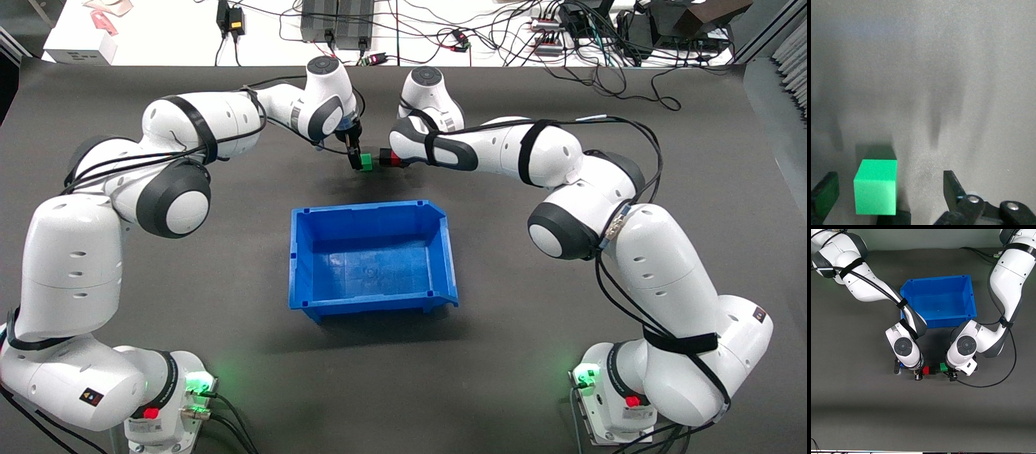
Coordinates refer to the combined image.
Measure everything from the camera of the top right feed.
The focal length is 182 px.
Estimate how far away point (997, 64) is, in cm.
15.6
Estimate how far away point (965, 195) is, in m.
0.112
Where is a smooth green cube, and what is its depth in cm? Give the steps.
Location: (875, 192)
Edge pixels: (875, 159), (875, 214)
Span in the image = 214 - 159 = 55 px
Actual span ≈ 4.7 cm
Distance = focal length * actual span / span in the image = 182 * 4.7 / 55 = 15.6 cm
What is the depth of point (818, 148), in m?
0.179
